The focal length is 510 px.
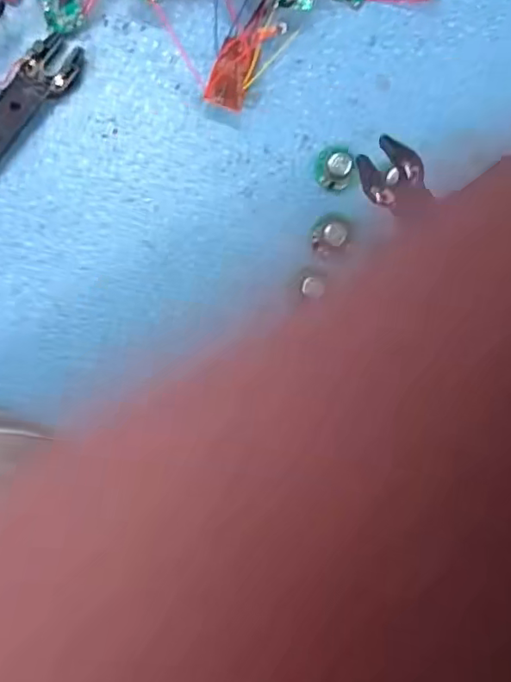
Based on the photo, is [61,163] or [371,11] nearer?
[61,163]

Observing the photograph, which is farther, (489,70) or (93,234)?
(489,70)

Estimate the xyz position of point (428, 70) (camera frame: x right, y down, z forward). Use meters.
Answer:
(0.105, -0.165, 0.307)

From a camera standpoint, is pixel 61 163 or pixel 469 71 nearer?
pixel 61 163

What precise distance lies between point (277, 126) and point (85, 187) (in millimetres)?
114

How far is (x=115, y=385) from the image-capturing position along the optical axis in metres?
0.271

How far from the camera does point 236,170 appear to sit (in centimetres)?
28.8

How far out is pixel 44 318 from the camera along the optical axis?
0.884 ft

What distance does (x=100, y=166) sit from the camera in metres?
0.276

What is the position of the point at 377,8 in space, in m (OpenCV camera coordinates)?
(0.073, -0.201, 0.302)

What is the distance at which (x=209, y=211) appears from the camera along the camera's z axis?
0.937ft

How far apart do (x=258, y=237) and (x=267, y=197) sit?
0.024 metres

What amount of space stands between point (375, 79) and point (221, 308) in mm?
166

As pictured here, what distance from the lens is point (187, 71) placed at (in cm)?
28.4

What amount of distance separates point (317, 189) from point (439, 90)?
100mm

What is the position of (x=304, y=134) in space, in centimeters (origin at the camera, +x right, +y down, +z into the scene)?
(2.8, -12.2, 29.4)

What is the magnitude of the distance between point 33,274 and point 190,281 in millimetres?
84

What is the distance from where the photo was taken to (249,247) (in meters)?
0.289

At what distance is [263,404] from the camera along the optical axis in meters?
0.283

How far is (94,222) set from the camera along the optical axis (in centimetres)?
27.5

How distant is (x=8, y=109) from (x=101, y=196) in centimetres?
6.5
